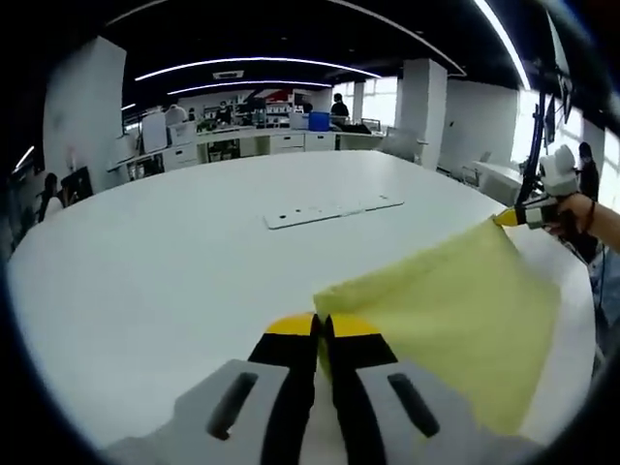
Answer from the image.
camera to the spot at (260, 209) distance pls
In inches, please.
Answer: 14.4 in
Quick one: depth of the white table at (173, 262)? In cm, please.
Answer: 22.4 cm
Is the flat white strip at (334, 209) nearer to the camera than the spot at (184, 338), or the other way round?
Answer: The spot at (184, 338)
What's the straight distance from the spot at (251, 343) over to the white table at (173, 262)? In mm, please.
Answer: 168 mm
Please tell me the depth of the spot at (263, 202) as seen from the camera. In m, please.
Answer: 0.391 m
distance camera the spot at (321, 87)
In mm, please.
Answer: 6069 mm
